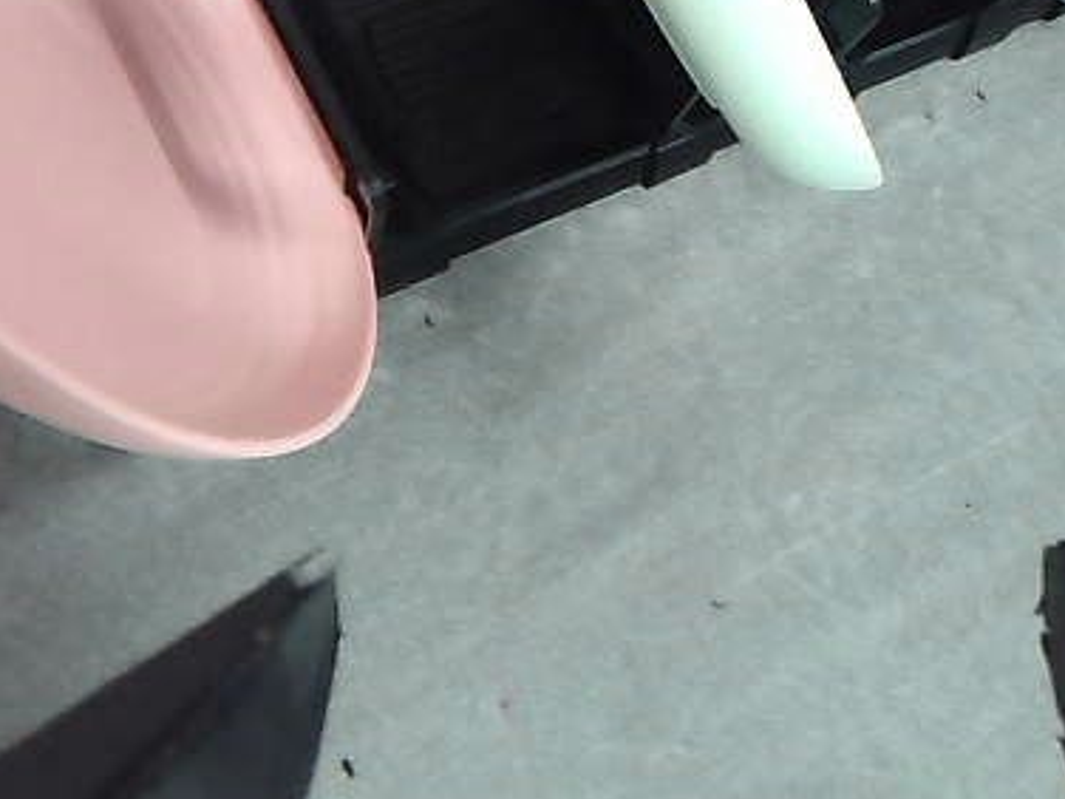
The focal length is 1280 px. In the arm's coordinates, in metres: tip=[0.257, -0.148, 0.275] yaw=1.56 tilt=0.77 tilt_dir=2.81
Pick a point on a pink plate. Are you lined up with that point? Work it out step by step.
Pink plate: at (38, 66)
Going straight down, the gripper lands at: (426, 713)
Gap right in the picture ≈ -0.108 m
Gap up in the picture ≈ 0.142 m
Picture right, in the arm's axes = (cos(yaw), sin(yaw)) = (cos(1.56), sin(1.56)) = (0.011, 1.000)
Picture up, in the arm's axes = (-sin(yaw), cos(yaw)) = (-1.000, 0.011)
Move = gap right · picture right + gap up · picture up = -0.108 · (0.011, 1.000) + 0.142 · (-1.000, 0.011) = (-0.143, -0.106) m
Goal = tip + move = (0.257, -0.148) + (-0.143, -0.106) = (0.114, -0.254) m
Distance to move = √((-0.143)² + (-0.106)²) = 0.178 m
Lined up (within 0.02 m)? 0.178 ≥ 0.02, so no
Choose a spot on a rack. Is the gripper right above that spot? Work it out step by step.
Rack: at (491, 55)
Going straight down, the gripper lands at: (426, 713)
Gap right in the picture ≈ 0.005 m
Gap up in the picture ≈ 0.196 m
Picture right, in the arm's axes = (cos(yaw), sin(yaw)) = (cos(1.56), sin(1.56)) = (0.011, 1.000)
Picture up, in the arm's axes = (-sin(yaw), cos(yaw)) = (-1.000, 0.011)
Move = gap right · picture right + gap up · picture up = 0.005 · (0.011, 1.000) + 0.196 · (-1.000, 0.011) = (-0.196, 0.007) m
Goal = tip + move = (0.257, -0.148) + (-0.196, 0.007) = (0.061, -0.141) m
Distance to move = √((-0.196)² + 0.007²) = 0.196 m
Lined up (within 0.02 m)? 0.196 ≥ 0.02, so no
